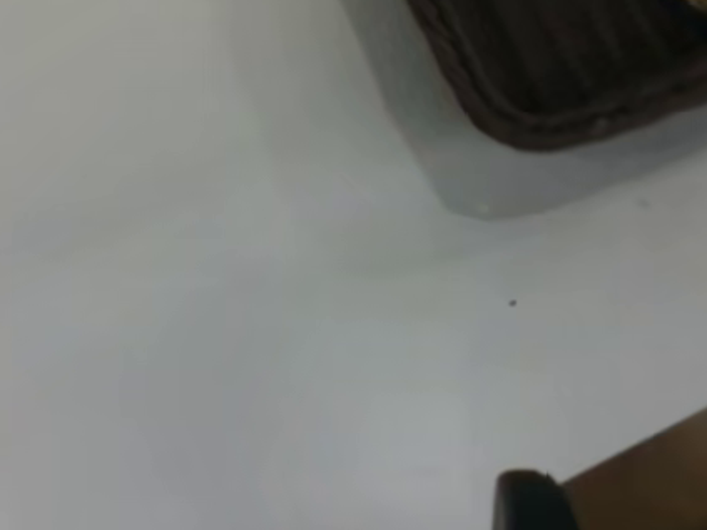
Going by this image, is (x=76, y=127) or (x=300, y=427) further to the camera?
(x=76, y=127)

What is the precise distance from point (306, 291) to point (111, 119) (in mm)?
134

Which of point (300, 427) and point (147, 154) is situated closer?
point (300, 427)

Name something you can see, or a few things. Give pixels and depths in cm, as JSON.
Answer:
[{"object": "basket", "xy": [550, 49], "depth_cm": 52.5}]

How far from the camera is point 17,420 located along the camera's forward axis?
0.488m

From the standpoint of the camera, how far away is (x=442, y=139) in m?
0.523

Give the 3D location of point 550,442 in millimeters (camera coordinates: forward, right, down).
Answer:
(487, 94, 85)

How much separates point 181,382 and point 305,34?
19.0cm

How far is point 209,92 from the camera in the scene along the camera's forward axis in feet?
1.732

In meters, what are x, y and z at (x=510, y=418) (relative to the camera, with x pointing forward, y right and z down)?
(0.490, 0.075, 0.074)

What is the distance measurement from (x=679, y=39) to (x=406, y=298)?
190mm

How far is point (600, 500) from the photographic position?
48.1cm

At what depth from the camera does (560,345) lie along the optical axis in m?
0.498

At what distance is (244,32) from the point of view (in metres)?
0.536

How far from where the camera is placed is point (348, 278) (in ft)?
1.659

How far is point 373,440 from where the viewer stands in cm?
48.7

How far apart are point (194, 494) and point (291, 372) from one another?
0.074 metres
